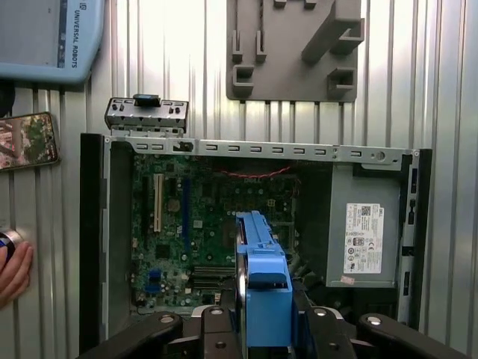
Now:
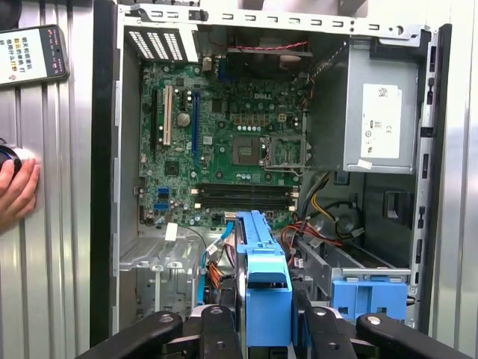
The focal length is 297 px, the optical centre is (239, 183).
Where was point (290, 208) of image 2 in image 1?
hidden
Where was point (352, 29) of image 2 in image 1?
[334, 156]
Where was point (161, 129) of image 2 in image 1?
[152, 215]
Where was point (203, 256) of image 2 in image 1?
hidden
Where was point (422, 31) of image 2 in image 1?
[403, 155]
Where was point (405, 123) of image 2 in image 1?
[388, 239]
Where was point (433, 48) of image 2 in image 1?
[414, 170]
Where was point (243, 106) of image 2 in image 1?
[233, 191]
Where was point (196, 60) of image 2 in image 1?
hidden
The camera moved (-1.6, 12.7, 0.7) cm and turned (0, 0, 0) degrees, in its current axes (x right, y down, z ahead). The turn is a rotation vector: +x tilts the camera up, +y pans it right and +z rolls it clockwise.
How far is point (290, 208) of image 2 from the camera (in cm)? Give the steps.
In image 1: hidden, so can't triangulate
Depth ≈ 43.8 cm
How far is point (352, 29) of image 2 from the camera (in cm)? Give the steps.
In image 1: (334, 156)
Lens distortion: small
Without the rotation = (334, 156) rotated by (0, 0, 0) degrees = (334, 156)
Parallax in y = 156 − 29 = 127 px
Pixels from centre = 156 − 183 = -27 px
Depth = (focal length × move down − pixels from centre × move ahead) ÷ parallax = (297 × 12.7 − (-27) × 0.7) ÷ 127 = (3771.9 − (-18.9)) ÷ 127 = 3790.8 ÷ 127 = 29.8 cm
